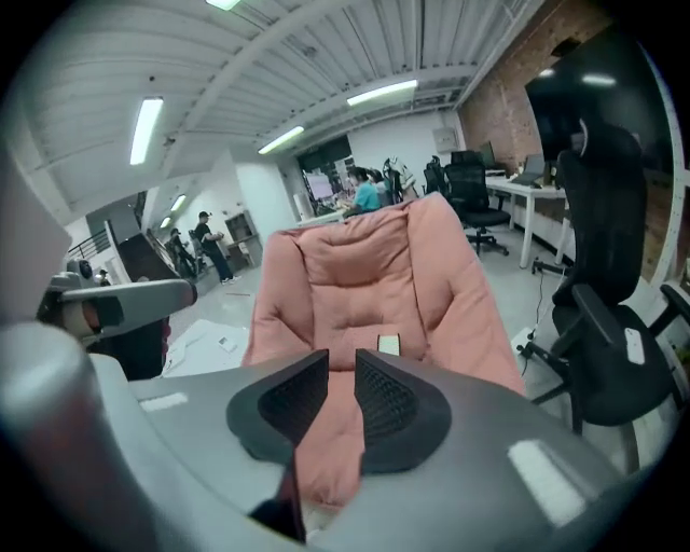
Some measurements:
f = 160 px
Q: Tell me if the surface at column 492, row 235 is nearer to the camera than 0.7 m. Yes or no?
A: No.
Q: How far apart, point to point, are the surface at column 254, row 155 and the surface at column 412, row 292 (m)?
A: Roughly 4.556 m in a straight line.
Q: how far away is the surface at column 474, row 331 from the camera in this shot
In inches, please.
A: That's 10.8 in.
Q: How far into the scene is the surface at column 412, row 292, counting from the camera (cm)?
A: That's 46.0 cm.
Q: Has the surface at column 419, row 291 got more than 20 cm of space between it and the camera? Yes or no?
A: Yes.
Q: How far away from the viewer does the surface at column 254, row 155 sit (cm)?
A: 319.7 cm or so.
